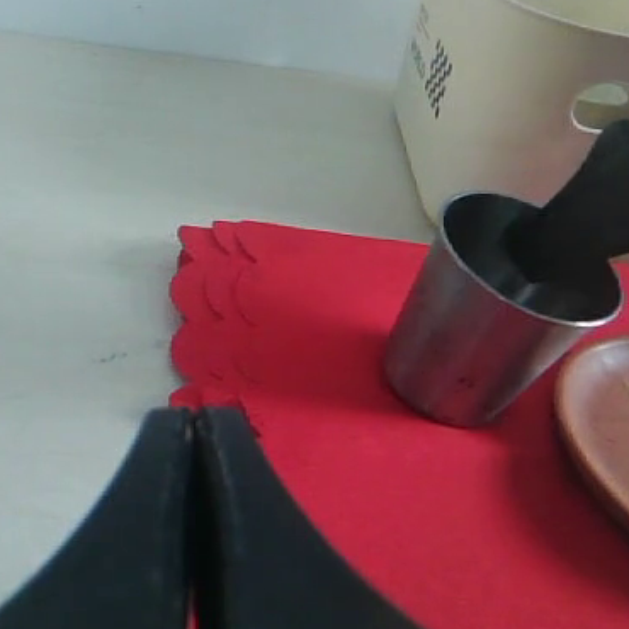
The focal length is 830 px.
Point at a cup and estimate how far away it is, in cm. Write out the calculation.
Position in the image: (480, 330)
Endpoints: (422, 267), (550, 366)
Apparent size = √((550 − 422)² + (366 − 267)²) = 162 px
Real size ≈ 6.0 cm
Depth = focal length × real size ÷ apparent size = 830 × 6.0 ÷ 162 = 30.7 cm
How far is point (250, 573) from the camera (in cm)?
7.6
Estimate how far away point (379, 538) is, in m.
0.294
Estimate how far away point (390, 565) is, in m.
0.286
